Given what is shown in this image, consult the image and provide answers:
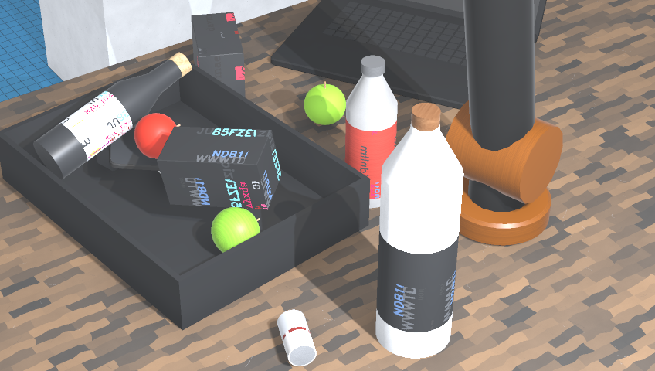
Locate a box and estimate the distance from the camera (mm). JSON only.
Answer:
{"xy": [219, 49], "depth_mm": 1960}

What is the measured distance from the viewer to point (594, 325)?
161.0 cm

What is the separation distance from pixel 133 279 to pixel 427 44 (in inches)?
26.88

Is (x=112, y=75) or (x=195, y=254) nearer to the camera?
(x=195, y=254)

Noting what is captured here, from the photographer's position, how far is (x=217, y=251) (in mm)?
1712

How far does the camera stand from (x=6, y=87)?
337.0 centimetres

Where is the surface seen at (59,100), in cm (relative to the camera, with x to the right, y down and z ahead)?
(-39.1, -12.3, 199.1)

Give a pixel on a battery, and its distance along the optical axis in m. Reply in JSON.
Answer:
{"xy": [296, 338], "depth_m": 1.543}

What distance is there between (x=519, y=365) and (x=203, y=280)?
14.82 inches

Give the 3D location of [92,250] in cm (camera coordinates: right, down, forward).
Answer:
(-29.4, 8.1, 170.5)

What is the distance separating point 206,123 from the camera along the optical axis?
194.1cm

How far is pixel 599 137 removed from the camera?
1.923 m

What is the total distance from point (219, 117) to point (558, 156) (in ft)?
1.607

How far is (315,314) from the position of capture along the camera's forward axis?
1624 mm

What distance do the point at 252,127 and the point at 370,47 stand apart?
313 millimetres

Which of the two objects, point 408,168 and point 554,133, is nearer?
point 408,168

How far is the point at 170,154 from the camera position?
5.489 ft

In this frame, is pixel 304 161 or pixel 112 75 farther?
pixel 112 75

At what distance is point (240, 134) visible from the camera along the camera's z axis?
1.681 meters
